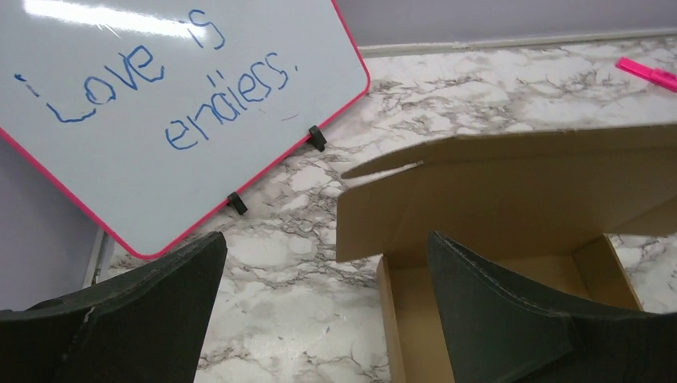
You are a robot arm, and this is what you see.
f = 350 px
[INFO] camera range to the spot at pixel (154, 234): 0.417 meters
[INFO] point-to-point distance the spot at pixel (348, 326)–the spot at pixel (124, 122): 0.344 meters
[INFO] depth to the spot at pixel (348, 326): 0.404 meters
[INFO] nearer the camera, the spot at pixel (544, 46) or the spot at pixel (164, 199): the spot at pixel (164, 199)
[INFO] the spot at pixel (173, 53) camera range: 0.397 meters
